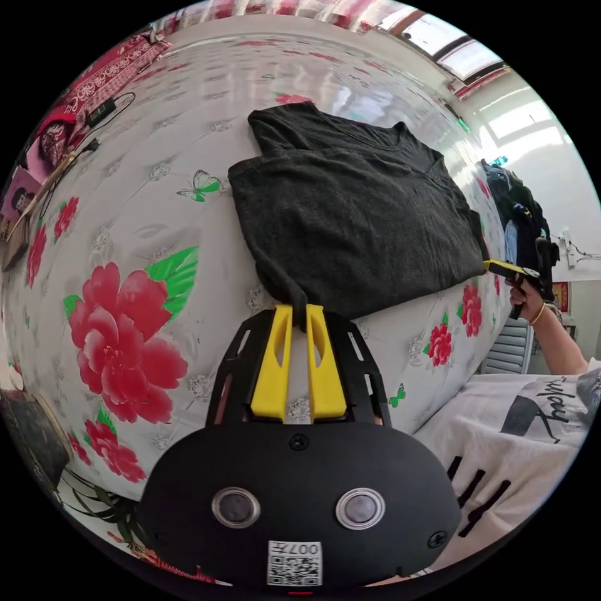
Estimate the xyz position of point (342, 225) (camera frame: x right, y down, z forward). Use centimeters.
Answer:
(4.7, -9.2, 18.6)

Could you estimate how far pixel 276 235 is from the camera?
17.3cm

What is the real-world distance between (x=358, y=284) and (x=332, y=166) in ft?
0.561

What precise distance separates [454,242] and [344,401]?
1.238ft

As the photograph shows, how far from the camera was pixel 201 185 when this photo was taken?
16.1 centimetres

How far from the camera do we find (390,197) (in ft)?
0.698

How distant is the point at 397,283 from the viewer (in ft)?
0.664

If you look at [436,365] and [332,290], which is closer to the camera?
[332,290]

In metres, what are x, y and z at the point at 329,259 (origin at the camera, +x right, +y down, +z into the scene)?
(0.031, -0.051, 0.190)

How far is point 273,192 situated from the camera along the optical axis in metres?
0.177

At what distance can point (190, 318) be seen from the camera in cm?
15.7

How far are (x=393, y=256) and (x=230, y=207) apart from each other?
207 mm

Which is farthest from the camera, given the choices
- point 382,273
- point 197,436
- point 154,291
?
point 382,273

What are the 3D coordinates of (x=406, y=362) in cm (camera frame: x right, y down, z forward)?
(15.8, 8.5, 22.9)

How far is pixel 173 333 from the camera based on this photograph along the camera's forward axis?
0.152 metres

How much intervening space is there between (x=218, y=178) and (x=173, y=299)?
15.2 cm

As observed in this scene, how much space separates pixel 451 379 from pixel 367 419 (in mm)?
364

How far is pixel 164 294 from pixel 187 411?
0.435 ft

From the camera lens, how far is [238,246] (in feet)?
0.566

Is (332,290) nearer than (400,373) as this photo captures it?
Yes

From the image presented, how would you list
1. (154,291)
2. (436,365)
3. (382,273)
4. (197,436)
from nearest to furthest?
(197,436) < (154,291) < (382,273) < (436,365)

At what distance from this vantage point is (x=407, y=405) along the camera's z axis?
0.740ft
